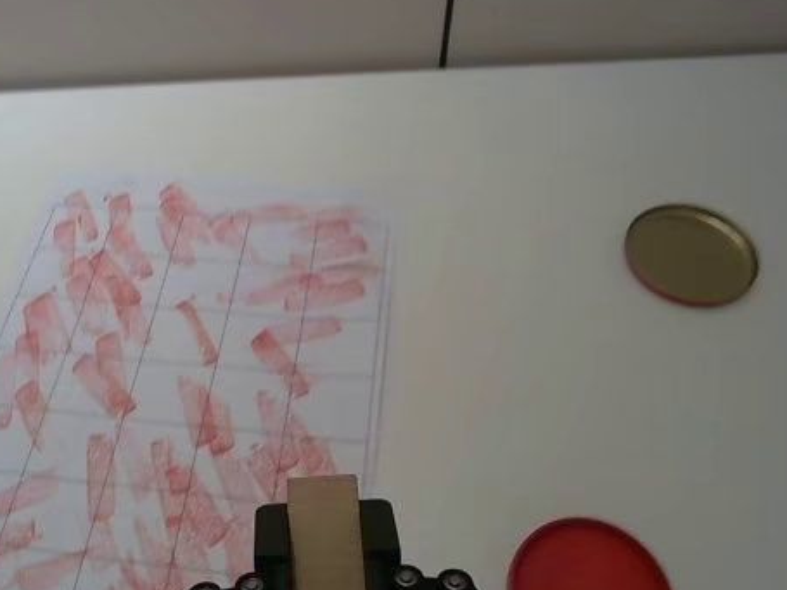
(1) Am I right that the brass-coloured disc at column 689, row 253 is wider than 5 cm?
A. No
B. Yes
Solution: B.
